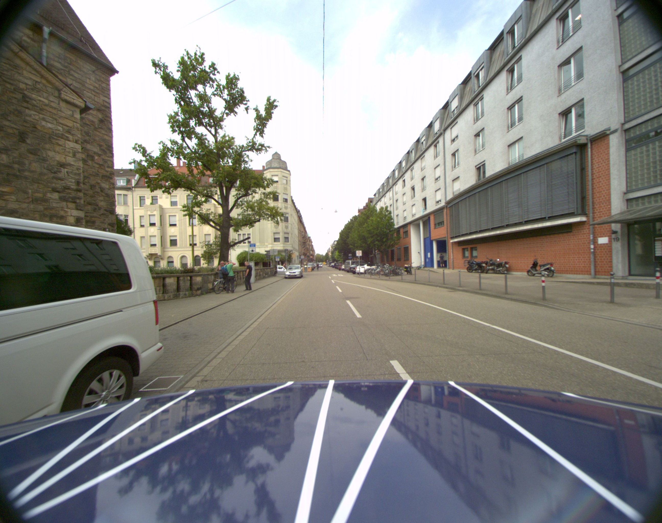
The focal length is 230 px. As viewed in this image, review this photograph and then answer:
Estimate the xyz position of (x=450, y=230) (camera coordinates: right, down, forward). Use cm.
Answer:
(1236, -354, 2431)

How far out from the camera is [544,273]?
1390cm

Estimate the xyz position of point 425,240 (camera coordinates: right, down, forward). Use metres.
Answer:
(13.27, -3.34, 33.07)

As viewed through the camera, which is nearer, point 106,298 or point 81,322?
point 81,322

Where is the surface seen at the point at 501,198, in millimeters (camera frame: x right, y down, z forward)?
(12187, -4724, 16699)

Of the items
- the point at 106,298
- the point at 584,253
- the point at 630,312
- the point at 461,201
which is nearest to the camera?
the point at 106,298

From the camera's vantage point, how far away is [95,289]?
2.43 meters

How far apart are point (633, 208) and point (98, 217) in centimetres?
2419

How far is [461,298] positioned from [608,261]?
8455mm

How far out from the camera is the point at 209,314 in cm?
795

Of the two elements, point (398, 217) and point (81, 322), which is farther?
point (398, 217)

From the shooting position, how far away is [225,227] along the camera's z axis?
26.1 m

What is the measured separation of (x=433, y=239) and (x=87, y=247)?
32358mm

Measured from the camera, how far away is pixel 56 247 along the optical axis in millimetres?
1992

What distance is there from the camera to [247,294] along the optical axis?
12.6 m

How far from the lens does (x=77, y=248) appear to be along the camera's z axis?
2.18 metres

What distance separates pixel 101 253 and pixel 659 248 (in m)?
17.8

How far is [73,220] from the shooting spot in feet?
24.0

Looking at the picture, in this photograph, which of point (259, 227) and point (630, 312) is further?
point (259, 227)

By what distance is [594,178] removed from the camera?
11885 millimetres

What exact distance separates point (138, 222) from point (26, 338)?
51.3 m

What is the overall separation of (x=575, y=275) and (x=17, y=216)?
23.1 metres

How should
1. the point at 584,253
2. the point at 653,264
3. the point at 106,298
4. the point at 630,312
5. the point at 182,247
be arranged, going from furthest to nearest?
1. the point at 182,247
2. the point at 584,253
3. the point at 653,264
4. the point at 630,312
5. the point at 106,298
